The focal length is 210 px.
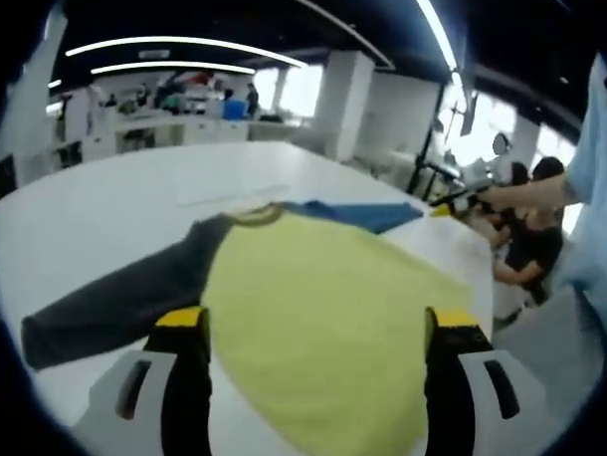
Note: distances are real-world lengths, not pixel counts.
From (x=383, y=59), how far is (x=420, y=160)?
3988 millimetres

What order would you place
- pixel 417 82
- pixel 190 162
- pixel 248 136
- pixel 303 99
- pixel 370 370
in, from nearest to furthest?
pixel 370 370 < pixel 190 162 < pixel 248 136 < pixel 417 82 < pixel 303 99

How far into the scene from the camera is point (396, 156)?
84.25 inches

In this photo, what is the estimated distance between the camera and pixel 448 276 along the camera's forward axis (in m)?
0.335

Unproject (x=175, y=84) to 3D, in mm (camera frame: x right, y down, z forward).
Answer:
(-3606, -3873, 3999)

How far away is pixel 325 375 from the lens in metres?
0.167

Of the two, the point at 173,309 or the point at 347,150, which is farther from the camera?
the point at 347,150

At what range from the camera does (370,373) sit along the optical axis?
171 millimetres

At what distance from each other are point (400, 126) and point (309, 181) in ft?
14.337

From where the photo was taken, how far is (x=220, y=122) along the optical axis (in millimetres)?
2000

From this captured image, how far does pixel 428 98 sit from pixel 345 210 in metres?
4.596

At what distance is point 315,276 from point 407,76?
5105mm

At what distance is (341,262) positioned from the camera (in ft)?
1.038

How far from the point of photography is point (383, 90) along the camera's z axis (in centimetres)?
383.9

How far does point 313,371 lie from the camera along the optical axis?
0.169m

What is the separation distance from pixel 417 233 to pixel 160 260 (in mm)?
533

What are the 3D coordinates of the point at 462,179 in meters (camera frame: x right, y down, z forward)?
(0.392, -0.118, 0.407)

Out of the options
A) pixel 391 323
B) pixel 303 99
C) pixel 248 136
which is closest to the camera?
pixel 391 323

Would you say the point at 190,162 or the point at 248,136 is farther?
the point at 248,136

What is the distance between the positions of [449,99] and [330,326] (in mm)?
4894

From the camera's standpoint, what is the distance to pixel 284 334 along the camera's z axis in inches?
7.88

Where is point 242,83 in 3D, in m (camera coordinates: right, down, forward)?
(-1.843, -4.149, 4.894)

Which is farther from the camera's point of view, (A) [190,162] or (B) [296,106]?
(B) [296,106]
